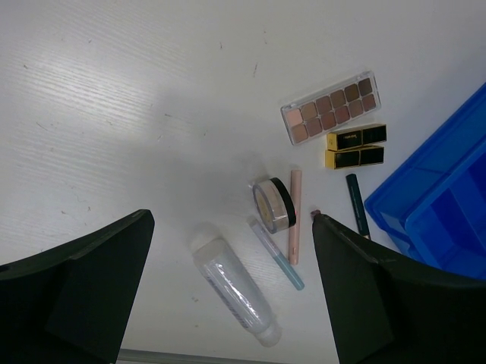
* **farther one between the round compact near (274, 202) and the pink pencil near (296, 174):** pink pencil
* **direct distance the dark pencil near (355, 195)–the round compact near (274, 202) (cm):** 14.5
* **est. distance the eyeshadow palette near (320, 113) to the pink pencil near (296, 174) (cm):** 8.2
* **width of the eyeshadow palette near (320, 113) (cm):** 5.0
